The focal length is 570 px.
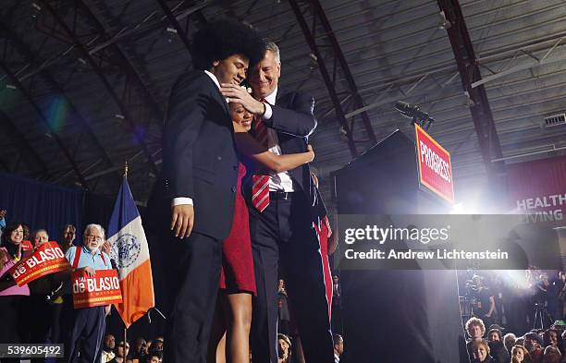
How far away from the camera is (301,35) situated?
38.8 feet

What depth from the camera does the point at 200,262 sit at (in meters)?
1.75

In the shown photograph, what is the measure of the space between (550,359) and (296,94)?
472cm

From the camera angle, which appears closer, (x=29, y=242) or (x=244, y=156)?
(x=244, y=156)

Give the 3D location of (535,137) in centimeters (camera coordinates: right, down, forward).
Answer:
(560, -98, 1263)

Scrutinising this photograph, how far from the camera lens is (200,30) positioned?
7.20 feet

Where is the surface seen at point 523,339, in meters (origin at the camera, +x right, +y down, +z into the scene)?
(2.69, 1.77, 6.37)

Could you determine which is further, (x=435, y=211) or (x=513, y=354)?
(x=513, y=354)

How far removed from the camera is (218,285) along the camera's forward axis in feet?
6.03

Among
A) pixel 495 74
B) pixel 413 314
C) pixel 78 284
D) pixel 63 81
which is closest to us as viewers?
pixel 413 314

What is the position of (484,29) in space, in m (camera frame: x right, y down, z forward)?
(3.90, -2.96, 11.05)

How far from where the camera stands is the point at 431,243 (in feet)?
9.36

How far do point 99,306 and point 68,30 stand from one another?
875 cm

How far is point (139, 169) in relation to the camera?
1480 centimetres

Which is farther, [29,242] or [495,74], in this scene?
[495,74]

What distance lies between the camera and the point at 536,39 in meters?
11.0

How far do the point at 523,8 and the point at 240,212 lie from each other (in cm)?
1023

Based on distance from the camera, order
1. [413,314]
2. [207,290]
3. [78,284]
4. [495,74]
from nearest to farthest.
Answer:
[207,290]
[413,314]
[78,284]
[495,74]

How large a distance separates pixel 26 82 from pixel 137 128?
291cm

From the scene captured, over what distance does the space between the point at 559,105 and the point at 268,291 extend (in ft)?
38.2

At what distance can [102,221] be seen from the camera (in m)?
12.2

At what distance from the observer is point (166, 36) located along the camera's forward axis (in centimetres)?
1214

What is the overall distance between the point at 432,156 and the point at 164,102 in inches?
443
